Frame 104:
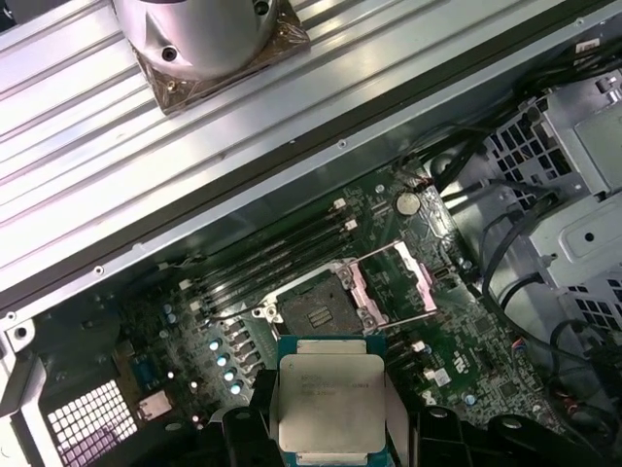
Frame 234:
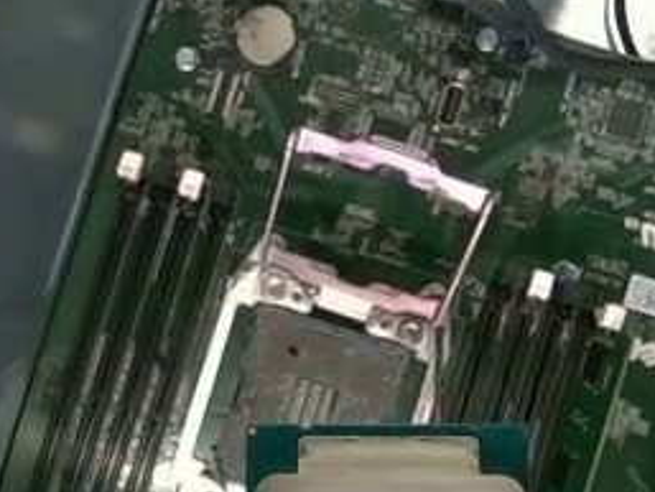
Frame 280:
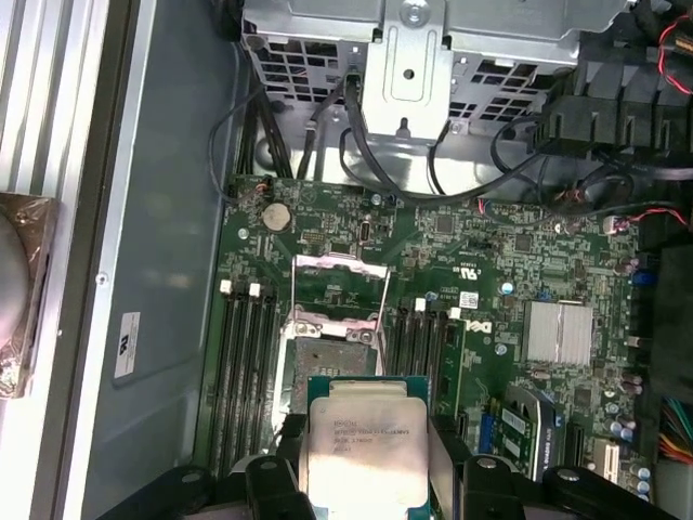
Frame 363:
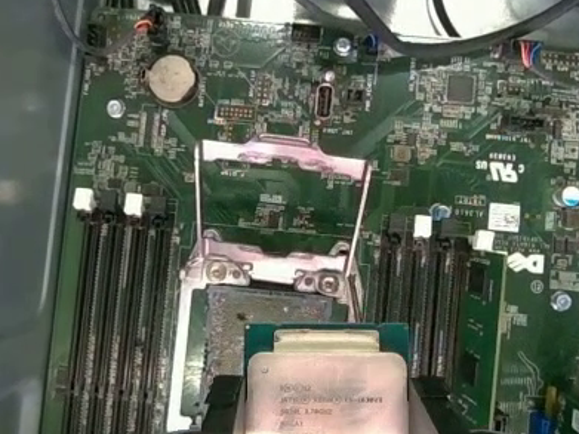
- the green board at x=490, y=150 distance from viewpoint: 9.7 inches
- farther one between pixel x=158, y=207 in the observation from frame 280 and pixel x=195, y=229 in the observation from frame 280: pixel x=195, y=229 in the observation from frame 280
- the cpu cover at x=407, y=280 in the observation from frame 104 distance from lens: 13.2 inches
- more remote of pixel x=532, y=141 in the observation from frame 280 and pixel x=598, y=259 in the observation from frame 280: pixel x=598, y=259 in the observation from frame 280
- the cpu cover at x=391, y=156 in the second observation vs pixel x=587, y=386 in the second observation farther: pixel x=587, y=386 in the second observation
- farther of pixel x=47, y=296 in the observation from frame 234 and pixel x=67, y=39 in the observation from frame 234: pixel x=47, y=296 in the observation from frame 234
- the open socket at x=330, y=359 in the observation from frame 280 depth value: 12.0 inches
